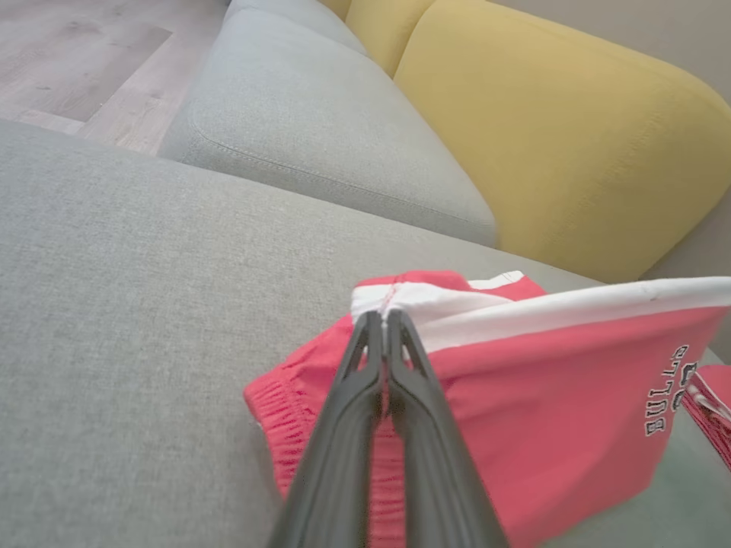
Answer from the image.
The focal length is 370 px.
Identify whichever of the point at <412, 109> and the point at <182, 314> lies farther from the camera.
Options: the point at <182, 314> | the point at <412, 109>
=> the point at <412, 109>
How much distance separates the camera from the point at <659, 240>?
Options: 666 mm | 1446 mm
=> 666 mm
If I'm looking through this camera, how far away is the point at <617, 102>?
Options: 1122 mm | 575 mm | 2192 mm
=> 575 mm
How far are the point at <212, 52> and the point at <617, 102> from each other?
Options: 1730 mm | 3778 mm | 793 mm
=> 793 mm
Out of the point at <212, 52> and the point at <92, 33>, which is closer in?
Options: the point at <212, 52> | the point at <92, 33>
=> the point at <212, 52>
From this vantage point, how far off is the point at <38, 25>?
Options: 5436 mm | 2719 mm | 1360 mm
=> 1360 mm
